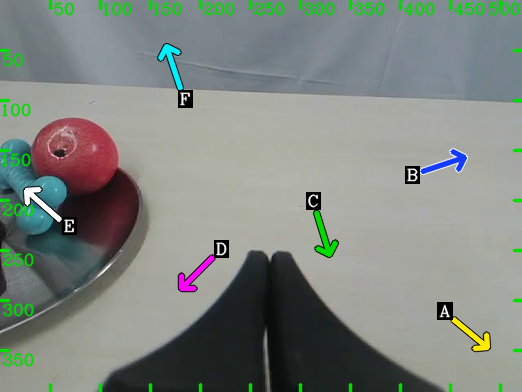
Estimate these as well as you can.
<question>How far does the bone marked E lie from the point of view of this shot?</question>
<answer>Roughly 0.409 metres.</answer>
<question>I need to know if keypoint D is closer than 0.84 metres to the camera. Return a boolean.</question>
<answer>true</answer>
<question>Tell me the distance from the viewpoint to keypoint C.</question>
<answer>Roughly 0.372 metres.</answer>
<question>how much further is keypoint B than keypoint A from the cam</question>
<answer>Keypoint B is farther by 0.211 metres.</answer>
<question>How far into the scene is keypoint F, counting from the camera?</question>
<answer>Estimated at 0.953 metres.</answer>
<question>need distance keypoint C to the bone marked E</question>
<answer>Roughly 0.307 metres.</answer>
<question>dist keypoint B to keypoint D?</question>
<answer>Around 0.377 metres, point to point.</answer>
